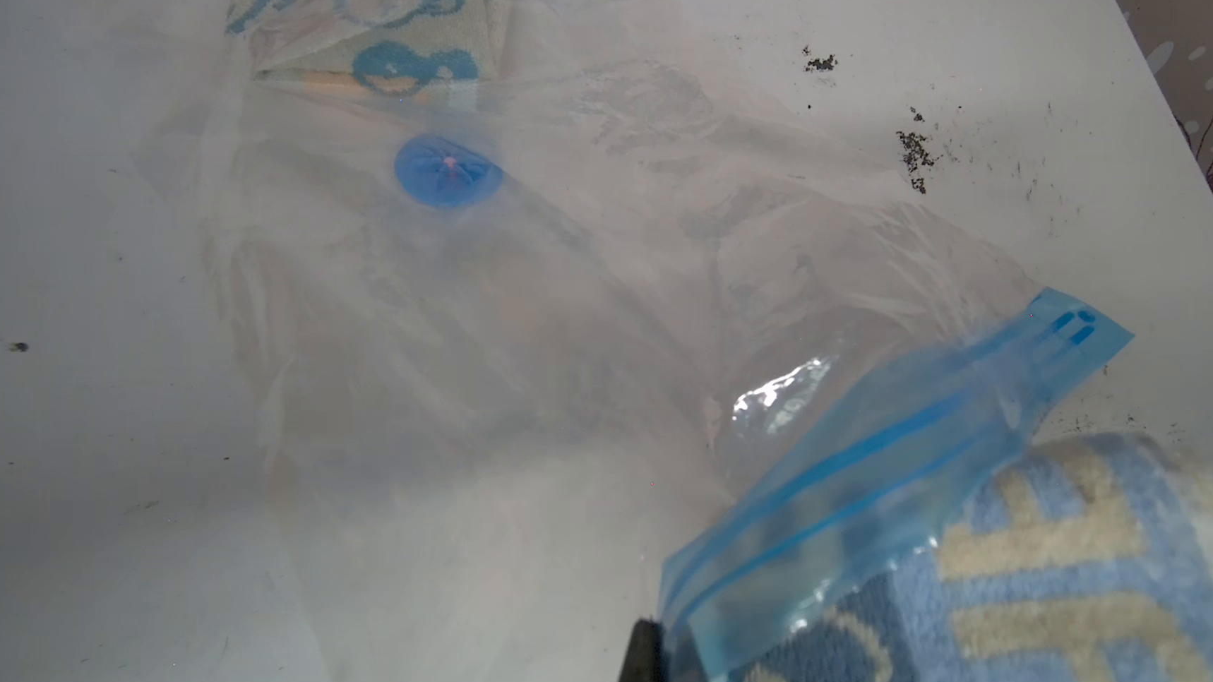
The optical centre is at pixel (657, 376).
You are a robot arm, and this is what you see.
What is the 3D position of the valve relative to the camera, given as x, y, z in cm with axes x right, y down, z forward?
(-11.6, -10.5, 26.5)
